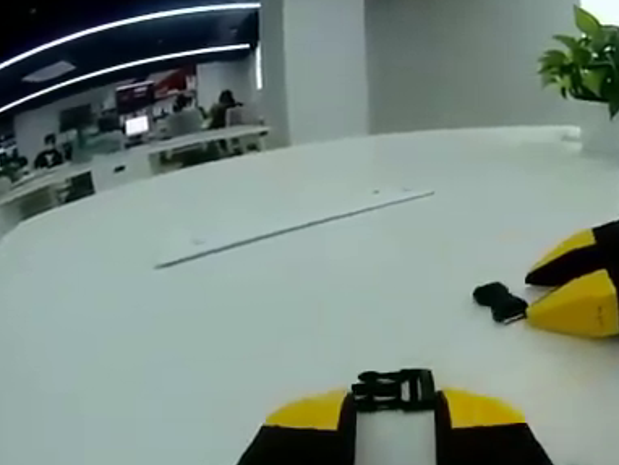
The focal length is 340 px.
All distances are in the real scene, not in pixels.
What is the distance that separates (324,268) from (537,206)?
9.14 inches

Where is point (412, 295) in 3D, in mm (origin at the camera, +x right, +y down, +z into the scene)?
(57, 36, 185)

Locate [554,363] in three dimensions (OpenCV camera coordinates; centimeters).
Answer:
(10.5, 6.0, 11.5)

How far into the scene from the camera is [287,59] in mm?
2635

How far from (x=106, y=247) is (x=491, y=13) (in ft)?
9.467

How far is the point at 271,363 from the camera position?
0.156 metres

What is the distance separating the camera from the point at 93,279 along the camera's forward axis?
271mm

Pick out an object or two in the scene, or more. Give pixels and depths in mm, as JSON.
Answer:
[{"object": "white table", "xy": [177, 345], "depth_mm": 176}, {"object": "potted plant", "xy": [610, 72], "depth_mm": 453}, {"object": "long thin white strip", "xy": [298, 227], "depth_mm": 316}]

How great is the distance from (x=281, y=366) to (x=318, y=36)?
119.76 inches

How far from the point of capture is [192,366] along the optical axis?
15.9 cm

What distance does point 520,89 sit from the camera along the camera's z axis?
2009 mm

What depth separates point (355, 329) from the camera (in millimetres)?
167

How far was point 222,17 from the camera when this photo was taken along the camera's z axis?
4.409 meters

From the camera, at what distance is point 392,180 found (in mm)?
433

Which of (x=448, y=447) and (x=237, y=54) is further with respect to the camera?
(x=237, y=54)

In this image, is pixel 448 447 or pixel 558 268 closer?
pixel 448 447

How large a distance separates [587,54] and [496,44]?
2060 mm

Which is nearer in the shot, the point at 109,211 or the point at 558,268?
the point at 558,268
